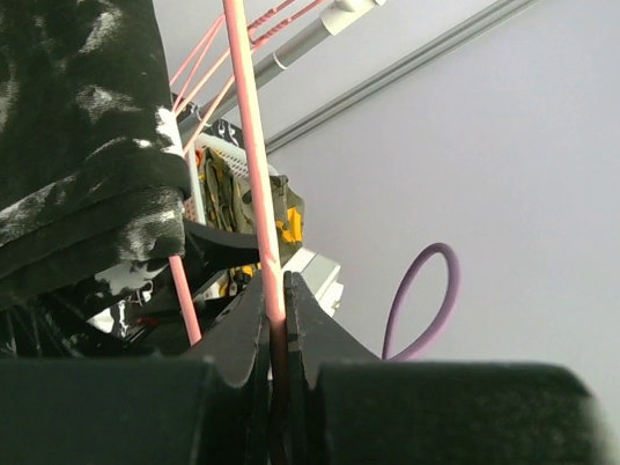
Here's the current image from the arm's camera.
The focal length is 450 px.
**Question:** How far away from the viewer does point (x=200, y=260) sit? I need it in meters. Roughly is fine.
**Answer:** 0.30 m.

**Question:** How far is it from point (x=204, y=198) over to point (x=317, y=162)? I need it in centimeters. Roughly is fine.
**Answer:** 44 cm.

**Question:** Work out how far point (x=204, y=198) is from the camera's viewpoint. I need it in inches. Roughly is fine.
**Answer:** 29 in.

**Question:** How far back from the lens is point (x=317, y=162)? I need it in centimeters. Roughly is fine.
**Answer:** 110 cm.

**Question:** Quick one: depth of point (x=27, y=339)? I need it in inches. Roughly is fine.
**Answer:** 9 in.

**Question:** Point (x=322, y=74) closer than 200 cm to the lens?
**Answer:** Yes.

